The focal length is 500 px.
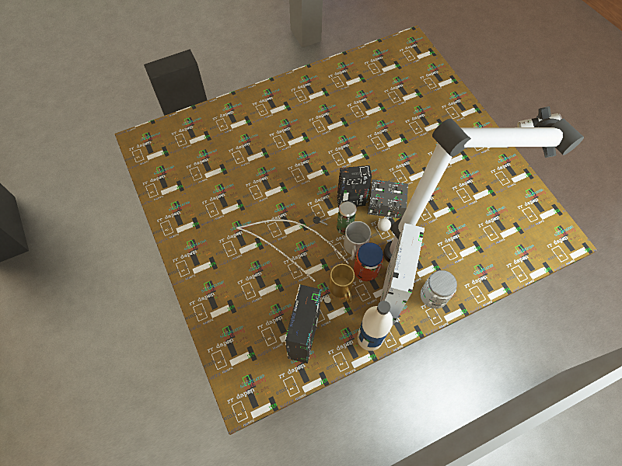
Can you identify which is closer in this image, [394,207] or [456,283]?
[456,283]

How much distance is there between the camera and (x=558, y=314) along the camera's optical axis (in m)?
2.174

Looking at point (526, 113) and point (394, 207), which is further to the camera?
point (526, 113)

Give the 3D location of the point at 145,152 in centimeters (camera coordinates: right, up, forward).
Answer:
(-57.7, 28.1, 173.4)

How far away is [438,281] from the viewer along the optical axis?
4.613ft

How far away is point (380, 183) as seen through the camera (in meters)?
1.598

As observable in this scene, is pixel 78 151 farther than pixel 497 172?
Yes

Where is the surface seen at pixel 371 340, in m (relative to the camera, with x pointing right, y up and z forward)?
(0.162, -0.289, 1.333)

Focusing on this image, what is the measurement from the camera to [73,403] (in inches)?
78.89

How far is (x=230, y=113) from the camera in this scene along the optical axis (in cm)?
181.2

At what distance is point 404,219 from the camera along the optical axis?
1343 mm

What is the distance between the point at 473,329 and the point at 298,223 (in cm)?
102.0

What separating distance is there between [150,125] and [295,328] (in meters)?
0.990

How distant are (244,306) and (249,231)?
0.247 meters

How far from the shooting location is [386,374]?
205.9 cm

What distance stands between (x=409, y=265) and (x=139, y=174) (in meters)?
0.990

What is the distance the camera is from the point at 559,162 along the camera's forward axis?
2523 millimetres
